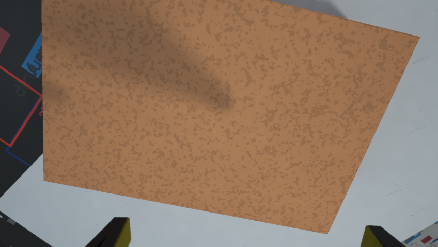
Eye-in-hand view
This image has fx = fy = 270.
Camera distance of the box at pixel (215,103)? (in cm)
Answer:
18.7
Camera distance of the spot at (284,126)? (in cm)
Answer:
19.2
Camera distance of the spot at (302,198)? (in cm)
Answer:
21.4
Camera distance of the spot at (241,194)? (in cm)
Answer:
21.3
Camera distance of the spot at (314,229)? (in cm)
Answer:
22.5
